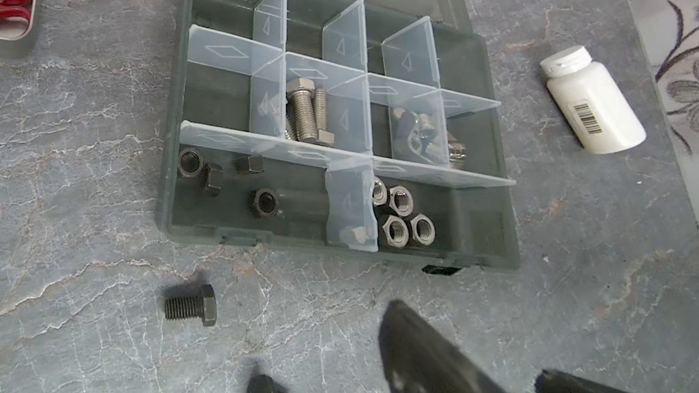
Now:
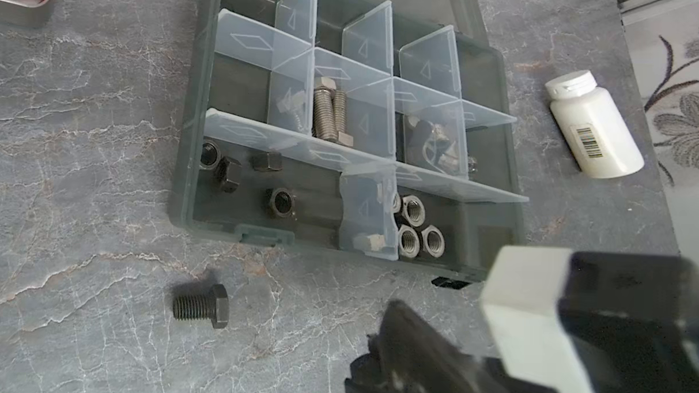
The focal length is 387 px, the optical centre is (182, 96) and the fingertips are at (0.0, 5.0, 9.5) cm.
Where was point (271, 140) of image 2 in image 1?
[250, 144]
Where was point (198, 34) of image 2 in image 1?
[176, 49]
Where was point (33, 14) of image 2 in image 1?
[16, 46]
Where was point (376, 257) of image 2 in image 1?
[360, 250]
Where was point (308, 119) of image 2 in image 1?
[282, 122]
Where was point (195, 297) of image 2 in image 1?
[184, 298]
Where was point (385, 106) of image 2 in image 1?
[362, 103]
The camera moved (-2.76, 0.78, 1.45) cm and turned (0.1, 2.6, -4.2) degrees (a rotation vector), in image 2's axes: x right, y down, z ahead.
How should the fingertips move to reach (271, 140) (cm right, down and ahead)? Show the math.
In image 1: (250, 144)
Lens distortion: small
Without the rotation = (250, 144) rotated by (-0.1, -2.6, 4.2) degrees = (228, 149)
Disparity in x = 228 − 271 = -43 px
Pixels from centre = 228 − 182 = 46 px
Depth = (focal length × move right − pixels from centre × move ahead) ÷ disparity = (387 × (-2.76) − 46 × 1.45) ÷ (-43) = (-1068.12 − 66.7) ÷ (-43) = -1134.82 ÷ (-43) = 26.4 cm
Right of the camera ≈ 6.0 cm
Down from the camera ≈ 2.8 cm
From the fingertips = (right, down, depth) − fingertips = (6.0, 2.8, 26.4) − (0.0, 5.0, 9.5) = (6.0, -2.2, 16.9) cm
Between the fingers? no
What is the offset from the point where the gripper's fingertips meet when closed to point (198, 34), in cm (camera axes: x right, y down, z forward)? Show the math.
In image 1: (176, 49)
Lens distortion: small
Without the rotation = (176, 49) rotated by (-0.1, -2.6, 4.2) degrees = (162, 49)
Disparity in x = 162 − 198 = -36 px
Pixels from centre = 162 − 182 = -20 px
Depth = (focal length × move right − pixels from centre × move ahead) ÷ disparity = (387 × (-2.76) − (-20) × 1.45) ÷ (-36) = (-1068.12 − (-29)) ÷ (-36) = -1039.12 ÷ (-36) = 28.9 cm
Right of the camera ≈ 1.2 cm
Down from the camera ≈ -4.3 cm
From the fingertips = (right, down, depth) − fingertips = (1.2, -4.3, 28.9) − (0.0, 5.0, 9.5) = (1.2, -9.3, 19.4) cm
Between the fingers? no
